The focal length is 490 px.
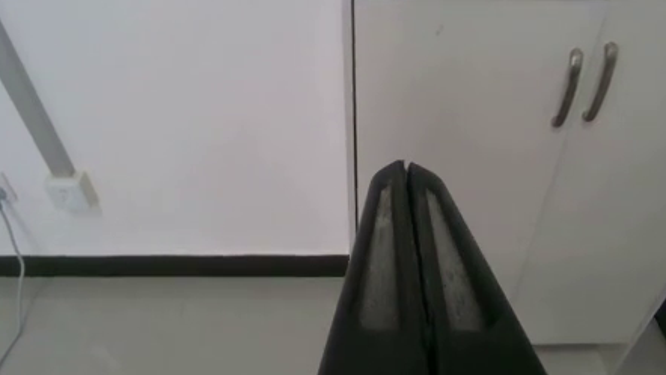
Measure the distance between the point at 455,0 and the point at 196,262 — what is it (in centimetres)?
99.5

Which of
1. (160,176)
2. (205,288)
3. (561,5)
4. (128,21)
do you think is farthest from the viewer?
(205,288)

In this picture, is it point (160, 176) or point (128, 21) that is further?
point (160, 176)

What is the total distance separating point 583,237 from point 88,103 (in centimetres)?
95.3

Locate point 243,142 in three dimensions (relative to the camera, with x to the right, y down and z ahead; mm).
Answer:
(-188, -95, 1060)

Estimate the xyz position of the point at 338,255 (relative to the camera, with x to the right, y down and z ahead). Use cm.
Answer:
(1.4, 17.5, 127.3)

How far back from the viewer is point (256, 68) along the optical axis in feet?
3.10

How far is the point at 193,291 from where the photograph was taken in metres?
1.30

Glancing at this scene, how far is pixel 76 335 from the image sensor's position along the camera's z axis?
123.6cm

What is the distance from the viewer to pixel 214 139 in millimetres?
1059

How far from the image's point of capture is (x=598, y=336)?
3.143 ft

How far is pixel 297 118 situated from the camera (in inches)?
39.93

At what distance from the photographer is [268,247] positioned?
4.167ft

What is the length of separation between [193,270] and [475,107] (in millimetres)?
945

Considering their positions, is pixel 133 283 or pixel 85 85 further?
pixel 133 283

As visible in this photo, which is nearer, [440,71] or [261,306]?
[440,71]

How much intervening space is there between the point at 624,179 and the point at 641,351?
2.197 feet

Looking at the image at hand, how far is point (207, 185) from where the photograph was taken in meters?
1.15

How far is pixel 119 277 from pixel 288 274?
1.476 feet

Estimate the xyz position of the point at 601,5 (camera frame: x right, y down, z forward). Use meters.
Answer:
(0.294, -0.200, 0.524)

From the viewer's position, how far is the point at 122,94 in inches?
39.30

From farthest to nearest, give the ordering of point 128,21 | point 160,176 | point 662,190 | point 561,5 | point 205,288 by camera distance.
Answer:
point 205,288, point 160,176, point 128,21, point 662,190, point 561,5

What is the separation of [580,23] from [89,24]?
0.81 metres
